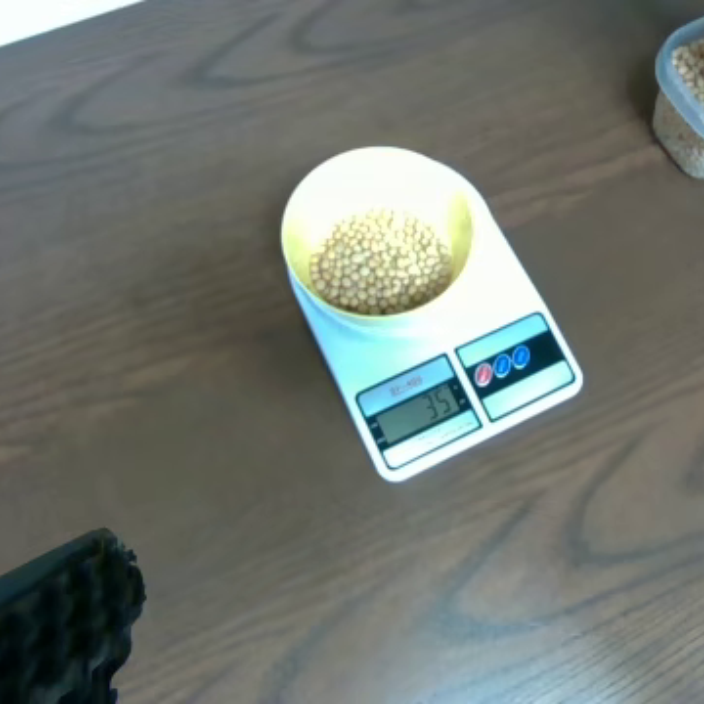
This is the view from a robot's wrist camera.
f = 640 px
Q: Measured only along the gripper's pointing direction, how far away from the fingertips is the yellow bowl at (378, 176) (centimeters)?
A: 35.3 centimeters
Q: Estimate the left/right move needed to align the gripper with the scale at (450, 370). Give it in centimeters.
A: Right: 0.7 centimeters
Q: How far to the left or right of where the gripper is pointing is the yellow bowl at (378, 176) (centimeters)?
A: Left: 4.1 centimeters
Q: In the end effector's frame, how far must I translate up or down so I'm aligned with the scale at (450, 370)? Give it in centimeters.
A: Down: 12.5 centimeters
